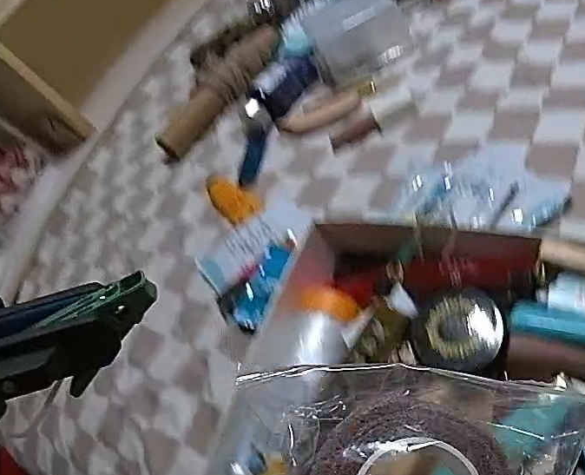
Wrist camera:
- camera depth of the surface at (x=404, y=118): 476 mm
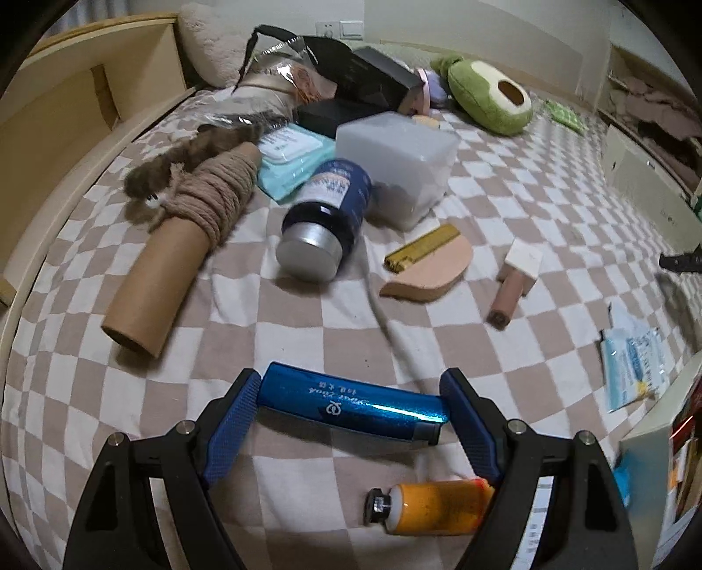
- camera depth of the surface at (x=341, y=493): 100 mm
